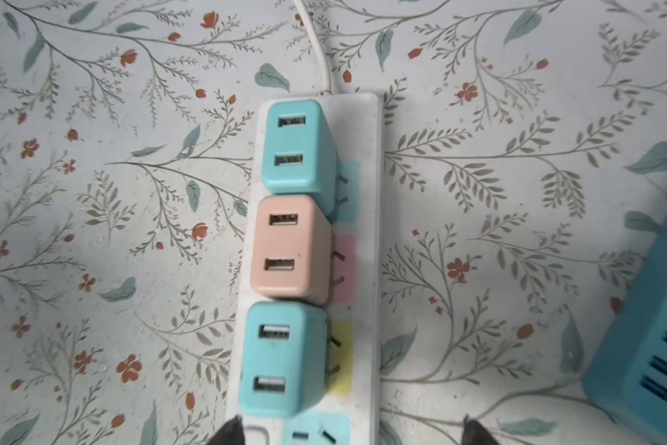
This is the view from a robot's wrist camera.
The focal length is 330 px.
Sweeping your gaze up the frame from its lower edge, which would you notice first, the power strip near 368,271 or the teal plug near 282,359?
The teal plug.
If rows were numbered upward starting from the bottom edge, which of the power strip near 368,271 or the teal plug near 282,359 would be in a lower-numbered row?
The teal plug.
